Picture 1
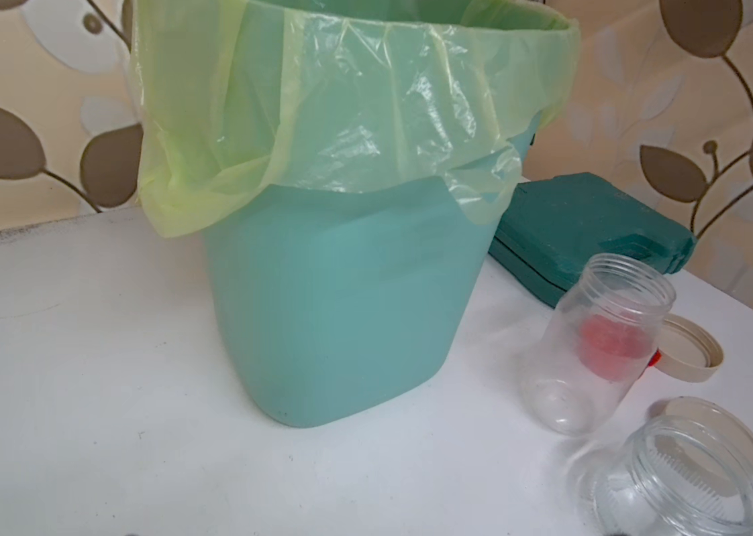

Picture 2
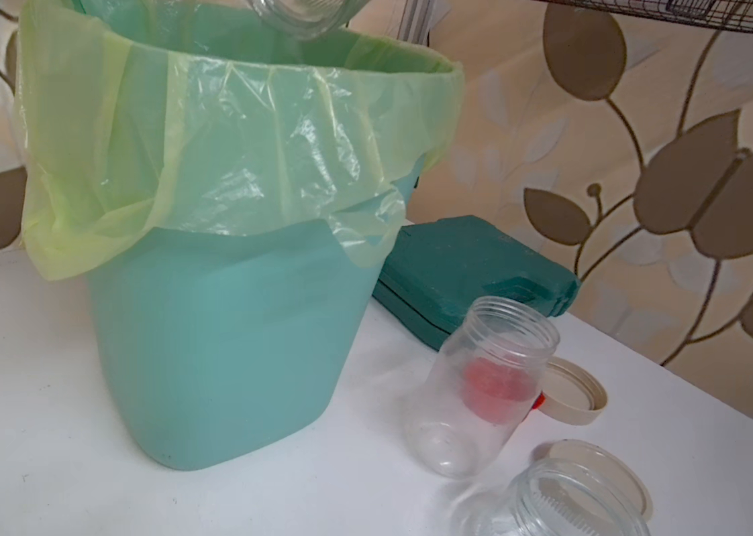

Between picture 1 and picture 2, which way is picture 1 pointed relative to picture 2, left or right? Left.
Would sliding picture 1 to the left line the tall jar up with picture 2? Yes.
